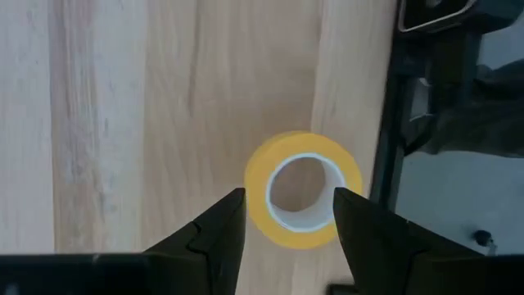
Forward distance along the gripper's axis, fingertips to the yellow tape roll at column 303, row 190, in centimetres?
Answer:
Approx. 5.0 cm.
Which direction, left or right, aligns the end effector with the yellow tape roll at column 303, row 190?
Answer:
I'm going with right.
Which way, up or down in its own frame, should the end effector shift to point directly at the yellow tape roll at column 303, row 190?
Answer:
You'd move down.
